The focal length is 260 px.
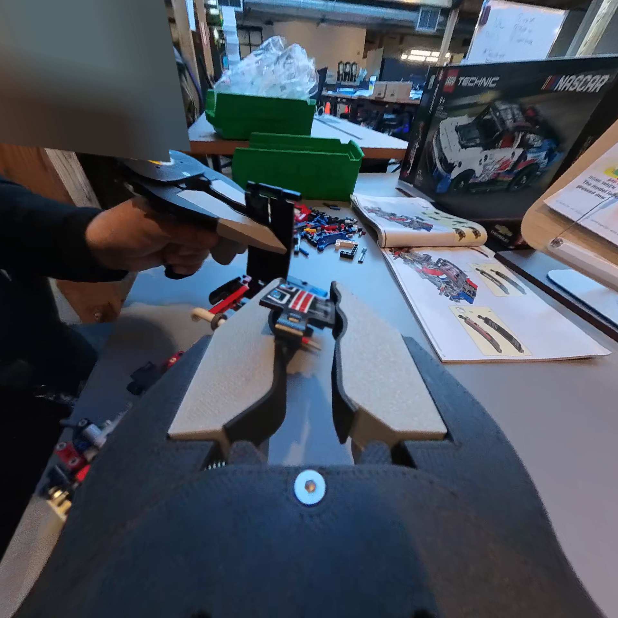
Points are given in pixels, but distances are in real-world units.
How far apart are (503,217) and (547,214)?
0.136m

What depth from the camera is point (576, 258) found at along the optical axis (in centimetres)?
31.7

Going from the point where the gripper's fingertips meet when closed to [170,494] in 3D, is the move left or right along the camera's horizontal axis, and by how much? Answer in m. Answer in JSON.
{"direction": "left", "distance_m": 0.026}

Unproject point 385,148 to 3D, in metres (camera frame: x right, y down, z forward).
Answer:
(0.242, -0.507, 0.821)

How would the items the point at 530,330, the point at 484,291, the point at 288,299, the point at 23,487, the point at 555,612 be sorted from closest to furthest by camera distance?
the point at 555,612, the point at 288,299, the point at 23,487, the point at 530,330, the point at 484,291

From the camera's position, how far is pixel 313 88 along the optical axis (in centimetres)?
75.8

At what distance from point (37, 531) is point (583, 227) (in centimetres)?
59.6

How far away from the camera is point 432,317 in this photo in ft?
1.068

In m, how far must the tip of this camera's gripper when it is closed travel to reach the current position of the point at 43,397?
0.242

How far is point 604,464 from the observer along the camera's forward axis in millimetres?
206

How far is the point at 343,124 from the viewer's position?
4.276 ft

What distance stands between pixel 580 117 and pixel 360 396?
0.558m

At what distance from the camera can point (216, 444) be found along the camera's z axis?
62mm

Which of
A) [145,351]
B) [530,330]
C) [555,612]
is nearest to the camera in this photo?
[555,612]

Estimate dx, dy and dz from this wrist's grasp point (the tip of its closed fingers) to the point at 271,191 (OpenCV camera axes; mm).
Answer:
(-31, -83, 62)

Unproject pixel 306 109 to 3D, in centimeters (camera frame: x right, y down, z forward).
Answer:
(-0.8, -57.4, 74.5)

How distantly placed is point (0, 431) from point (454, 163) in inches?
32.23

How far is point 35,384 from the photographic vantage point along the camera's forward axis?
0.212 m

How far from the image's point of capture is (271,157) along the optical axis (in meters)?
0.558

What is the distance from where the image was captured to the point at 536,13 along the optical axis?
2.247m

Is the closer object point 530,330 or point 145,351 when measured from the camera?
point 145,351

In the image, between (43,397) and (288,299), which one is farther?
(43,397)

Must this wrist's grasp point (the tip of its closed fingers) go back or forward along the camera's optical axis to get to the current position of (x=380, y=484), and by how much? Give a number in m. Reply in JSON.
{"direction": "back", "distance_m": 0.103}

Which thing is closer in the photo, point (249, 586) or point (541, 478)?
point (249, 586)

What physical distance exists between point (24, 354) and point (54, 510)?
0.124 meters

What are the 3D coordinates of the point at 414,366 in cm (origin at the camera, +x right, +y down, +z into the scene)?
(3.4, 1.8, 8.3)

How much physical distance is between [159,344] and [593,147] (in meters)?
0.597
